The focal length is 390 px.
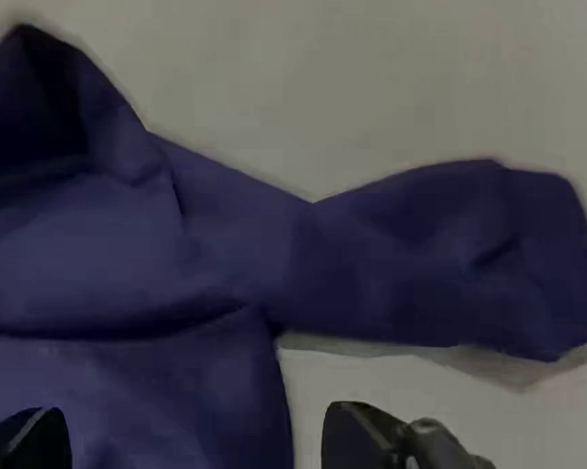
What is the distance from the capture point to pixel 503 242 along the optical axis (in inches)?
6.36

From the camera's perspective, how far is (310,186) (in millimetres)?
159

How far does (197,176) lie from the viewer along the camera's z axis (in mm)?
151

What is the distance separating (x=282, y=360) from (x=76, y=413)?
0.076 m

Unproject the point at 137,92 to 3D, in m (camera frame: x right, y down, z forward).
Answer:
(-0.071, -0.068, 0.165)

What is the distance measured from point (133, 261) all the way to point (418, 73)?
171 mm

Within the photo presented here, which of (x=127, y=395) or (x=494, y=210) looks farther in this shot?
(x=494, y=210)

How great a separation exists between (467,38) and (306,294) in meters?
0.196

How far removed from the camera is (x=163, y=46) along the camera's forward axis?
0.179 metres

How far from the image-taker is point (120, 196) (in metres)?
0.146

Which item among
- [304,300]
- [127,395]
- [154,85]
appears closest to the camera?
[127,395]

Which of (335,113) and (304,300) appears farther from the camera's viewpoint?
(335,113)

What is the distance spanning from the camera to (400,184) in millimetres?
160

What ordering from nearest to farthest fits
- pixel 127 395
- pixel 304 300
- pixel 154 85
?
pixel 127 395 → pixel 304 300 → pixel 154 85

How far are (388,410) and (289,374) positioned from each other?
0.129 feet

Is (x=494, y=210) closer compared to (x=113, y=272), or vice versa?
(x=113, y=272)

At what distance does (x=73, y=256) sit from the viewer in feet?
0.429

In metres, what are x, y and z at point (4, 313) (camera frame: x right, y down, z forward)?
(-0.103, 0.029, 0.111)

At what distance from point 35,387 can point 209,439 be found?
0.214 ft

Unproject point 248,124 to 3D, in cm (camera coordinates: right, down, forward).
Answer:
(-1.8, -4.8, 16.6)

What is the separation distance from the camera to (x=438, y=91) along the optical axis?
7.56 inches

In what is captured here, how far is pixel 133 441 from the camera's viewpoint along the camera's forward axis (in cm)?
11.3

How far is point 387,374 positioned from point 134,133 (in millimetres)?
141
